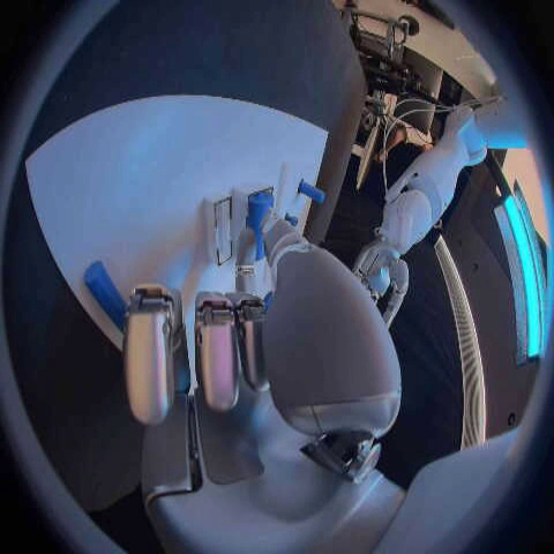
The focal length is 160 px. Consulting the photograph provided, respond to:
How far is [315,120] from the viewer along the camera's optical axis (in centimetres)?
20.1

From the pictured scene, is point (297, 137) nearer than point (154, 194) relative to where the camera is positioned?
No

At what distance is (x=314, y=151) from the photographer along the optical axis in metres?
0.242

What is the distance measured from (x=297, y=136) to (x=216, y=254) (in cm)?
16.8

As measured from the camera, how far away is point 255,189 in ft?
0.473

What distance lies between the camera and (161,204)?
0.288ft

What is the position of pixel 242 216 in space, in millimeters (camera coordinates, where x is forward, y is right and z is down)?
(147, -30, -47)

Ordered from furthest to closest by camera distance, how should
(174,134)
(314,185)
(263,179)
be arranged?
(314,185) → (263,179) → (174,134)

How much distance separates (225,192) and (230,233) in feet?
0.108

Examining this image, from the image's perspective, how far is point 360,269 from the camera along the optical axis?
0.329 meters

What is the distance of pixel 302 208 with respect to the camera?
307 mm

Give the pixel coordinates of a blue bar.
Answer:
[104,292]

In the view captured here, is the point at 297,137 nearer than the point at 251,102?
No

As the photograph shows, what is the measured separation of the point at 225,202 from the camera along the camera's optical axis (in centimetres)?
12.6

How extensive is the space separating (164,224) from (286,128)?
163 mm

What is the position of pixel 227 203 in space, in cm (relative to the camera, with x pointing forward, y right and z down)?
(12.9, -4.0, -5.1)

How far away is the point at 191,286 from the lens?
0.483 ft

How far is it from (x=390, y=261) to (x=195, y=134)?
370mm

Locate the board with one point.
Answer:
[150,196]
